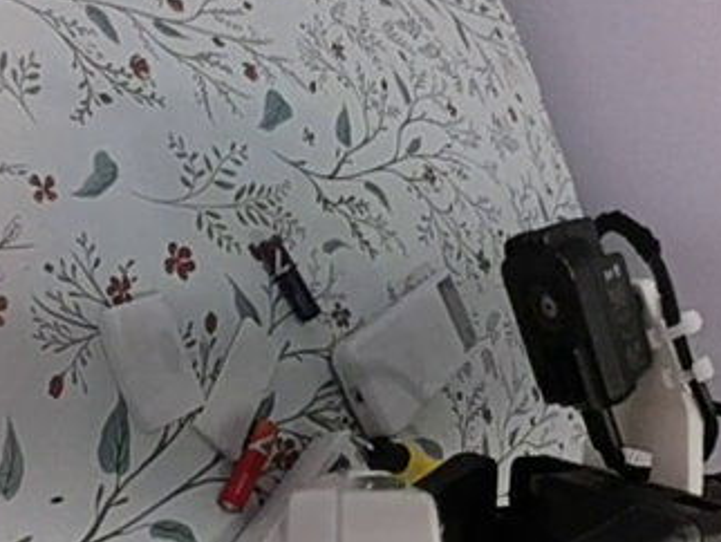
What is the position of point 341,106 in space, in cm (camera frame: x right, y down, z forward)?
(-1.2, -9.9, 45.5)

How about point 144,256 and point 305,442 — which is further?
point 305,442

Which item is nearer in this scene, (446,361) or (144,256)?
(144,256)

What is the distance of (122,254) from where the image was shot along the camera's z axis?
0.293 m

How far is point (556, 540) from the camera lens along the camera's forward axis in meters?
0.221

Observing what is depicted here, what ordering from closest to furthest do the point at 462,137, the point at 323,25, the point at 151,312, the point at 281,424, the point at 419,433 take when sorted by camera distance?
the point at 151,312 → the point at 281,424 → the point at 419,433 → the point at 323,25 → the point at 462,137

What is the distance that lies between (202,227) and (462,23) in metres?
0.421

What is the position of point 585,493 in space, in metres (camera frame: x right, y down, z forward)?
(0.067, 0.066, 0.215)

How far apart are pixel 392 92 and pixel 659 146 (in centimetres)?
38.2

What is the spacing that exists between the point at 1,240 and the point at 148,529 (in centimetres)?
11.7

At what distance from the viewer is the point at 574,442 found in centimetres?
57.9

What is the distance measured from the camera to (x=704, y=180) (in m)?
0.733

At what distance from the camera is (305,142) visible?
41.5 cm

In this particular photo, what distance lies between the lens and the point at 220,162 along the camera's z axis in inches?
13.98

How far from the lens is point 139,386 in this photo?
27.5 cm

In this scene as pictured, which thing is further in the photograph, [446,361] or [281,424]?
[446,361]

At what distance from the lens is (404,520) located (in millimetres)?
71

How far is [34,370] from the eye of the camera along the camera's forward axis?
247 millimetres

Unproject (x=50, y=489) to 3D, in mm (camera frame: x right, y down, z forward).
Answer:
(-105, 73, 236)

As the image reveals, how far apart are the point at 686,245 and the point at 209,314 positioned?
0.591 m

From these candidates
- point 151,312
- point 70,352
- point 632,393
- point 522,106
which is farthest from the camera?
point 522,106

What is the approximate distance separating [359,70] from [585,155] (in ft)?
1.320

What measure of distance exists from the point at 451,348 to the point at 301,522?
371 mm
